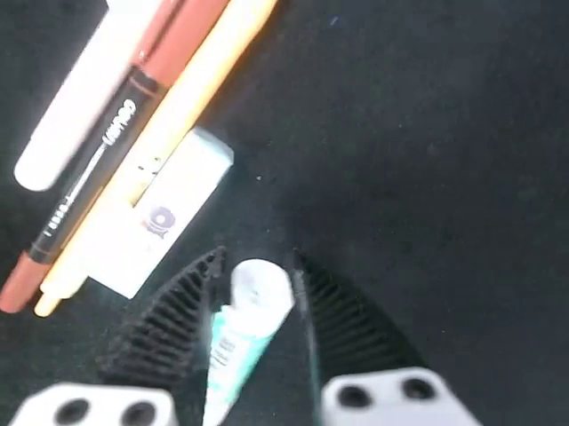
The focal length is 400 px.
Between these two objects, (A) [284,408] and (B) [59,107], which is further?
(A) [284,408]

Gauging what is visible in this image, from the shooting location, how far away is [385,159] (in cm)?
14.5

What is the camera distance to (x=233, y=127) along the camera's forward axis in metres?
0.139

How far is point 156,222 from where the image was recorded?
0.139 metres

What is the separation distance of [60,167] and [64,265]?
3.5cm

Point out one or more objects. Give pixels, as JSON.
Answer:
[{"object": "teal tube", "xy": [238, 342]}]

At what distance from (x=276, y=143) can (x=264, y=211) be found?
0.085 ft

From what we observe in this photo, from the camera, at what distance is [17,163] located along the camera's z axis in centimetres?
14.1

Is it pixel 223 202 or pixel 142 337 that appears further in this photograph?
pixel 223 202

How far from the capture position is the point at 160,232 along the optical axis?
14.0 centimetres

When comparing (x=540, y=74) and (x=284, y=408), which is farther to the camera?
(x=284, y=408)

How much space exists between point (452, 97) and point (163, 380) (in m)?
0.123

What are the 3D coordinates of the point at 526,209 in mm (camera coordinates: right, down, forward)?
(93, 1, 152)

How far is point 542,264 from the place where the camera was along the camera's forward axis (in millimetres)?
161

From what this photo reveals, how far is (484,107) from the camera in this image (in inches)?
5.47

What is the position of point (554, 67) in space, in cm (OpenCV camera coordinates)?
(9.2, -4.6, 13.5)

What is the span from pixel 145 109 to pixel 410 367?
0.105 metres

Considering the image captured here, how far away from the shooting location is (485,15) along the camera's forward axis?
129mm
